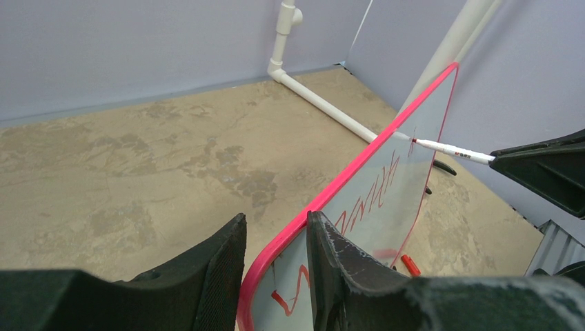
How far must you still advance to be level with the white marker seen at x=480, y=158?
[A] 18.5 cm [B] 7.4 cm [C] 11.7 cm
C
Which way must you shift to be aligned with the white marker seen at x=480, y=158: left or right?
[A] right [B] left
A
